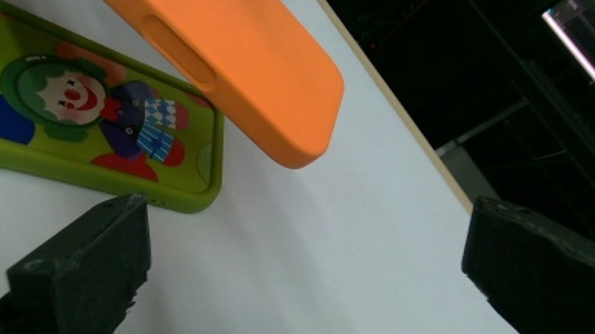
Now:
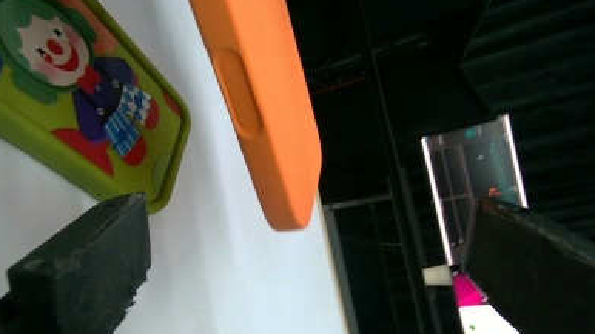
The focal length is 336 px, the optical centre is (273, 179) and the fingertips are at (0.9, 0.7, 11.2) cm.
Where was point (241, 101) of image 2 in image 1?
[188, 59]
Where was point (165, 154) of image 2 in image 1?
[206, 146]
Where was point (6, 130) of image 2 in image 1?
[57, 173]
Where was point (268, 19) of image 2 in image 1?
out of view
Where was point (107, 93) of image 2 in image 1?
[130, 113]
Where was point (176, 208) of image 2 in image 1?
[246, 190]
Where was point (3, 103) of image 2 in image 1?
[44, 153]
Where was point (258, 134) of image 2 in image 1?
[216, 83]
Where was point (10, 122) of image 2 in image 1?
[54, 166]
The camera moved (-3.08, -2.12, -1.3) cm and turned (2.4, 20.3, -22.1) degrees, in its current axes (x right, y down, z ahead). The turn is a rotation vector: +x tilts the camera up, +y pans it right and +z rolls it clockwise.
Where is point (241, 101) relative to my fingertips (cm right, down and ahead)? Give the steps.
In image 1: (188, 59)
Lens distortion: small
Without the rotation = (188, 59) rotated by (-2.4, -20.3, 22.1) degrees = (109, 9)
Shift in x = 109 − 241 = -132 px
Pixels from centre = 109 − 273 = -164 px
Depth = (focal length × move right − pixels from centre × move ahead) ÷ shift = (336 × (-3.08) − (-164) × (-1.3)) ÷ (-132) = (-1034.88 − 213.2) ÷ (-132) = -1248.08 ÷ (-132) = 9.5 cm
Right of the camera = (x − centre x) × depth ÷ focal length = (241 − 273) × 9.5 ÷ 336 = -0.9 cm
Down from the camera = (y − centre y) × depth ÷ focal length = (101 − 179) × 9.5 ÷ 336 = -2.2 cm
From the fingertips = (right, down, depth) − fingertips = (-0.9, -2.2, 9.5) − (0.9, 0.7, 11.2) = (-1.8, -2.9, -1.7) cm
Between the fingers? no
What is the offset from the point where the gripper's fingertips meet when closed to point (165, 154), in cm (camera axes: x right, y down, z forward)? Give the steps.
In image 1: (206, 146)
Lens distortion: small
Without the rotation = (206, 146) rotated by (-2.4, -20.3, 22.1) degrees = (89, 106)
Shift in x = 89 − 165 = -76 px
Pixels from centre = 89 − 273 = -184 px
Depth = (focal length × move right − pixels from centre × move ahead) ÷ shift = (336 × (-3.08) − (-184) × (-1.3)) ÷ (-76) = (-1034.88 − 239.2) ÷ (-76) = -1274.08 ÷ (-76) = 16.8 cm
Right of the camera = (x − centre x) × depth ÷ focal length = (165 − 273) × 16.8 ÷ 336 = -5.4 cm
Down from the camera = (y − centre y) × depth ÷ focal length = (154 − 179) × 16.8 ÷ 336 = -1.2 cm
From the fingertips = (right, down, depth) − fingertips = (-5.4, -1.2, 16.8) − (0.9, 0.7, 11.2) = (-6.3, -1.9, 5.6) cm
Between the fingers? no
